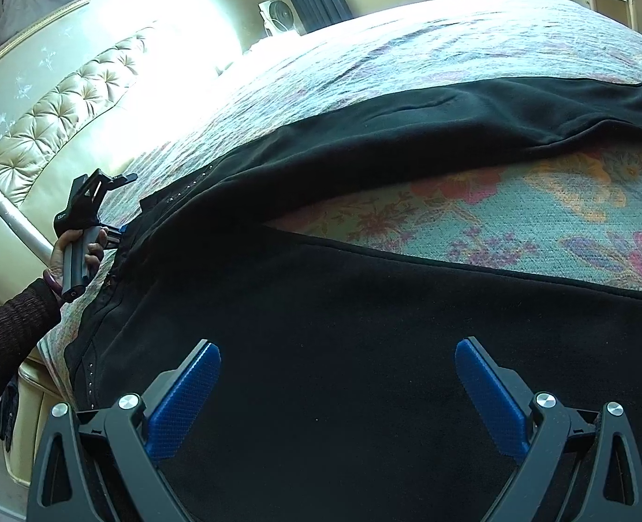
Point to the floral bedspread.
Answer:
(547, 219)

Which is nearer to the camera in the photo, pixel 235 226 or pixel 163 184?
pixel 235 226

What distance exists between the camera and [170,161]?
1.910ft

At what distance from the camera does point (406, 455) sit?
107 millimetres

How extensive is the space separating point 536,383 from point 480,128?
0.19 meters

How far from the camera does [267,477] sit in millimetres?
123

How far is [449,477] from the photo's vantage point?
0.09m

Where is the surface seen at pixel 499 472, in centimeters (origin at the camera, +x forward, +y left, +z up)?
(8.2, -7.8, -9.7)

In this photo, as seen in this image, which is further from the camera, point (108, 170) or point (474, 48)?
point (108, 170)

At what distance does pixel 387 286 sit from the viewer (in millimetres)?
166

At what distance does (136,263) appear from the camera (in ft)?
1.03

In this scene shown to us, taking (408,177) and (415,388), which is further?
(408,177)

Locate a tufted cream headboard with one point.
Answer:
[58,144]

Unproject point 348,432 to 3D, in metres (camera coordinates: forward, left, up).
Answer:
(0.126, -0.013, -0.087)

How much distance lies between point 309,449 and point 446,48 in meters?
0.54

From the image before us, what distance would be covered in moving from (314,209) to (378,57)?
380mm

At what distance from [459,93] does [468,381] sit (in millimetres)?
287

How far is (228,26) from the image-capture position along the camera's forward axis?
1355mm

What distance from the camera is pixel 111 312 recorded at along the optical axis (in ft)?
0.96
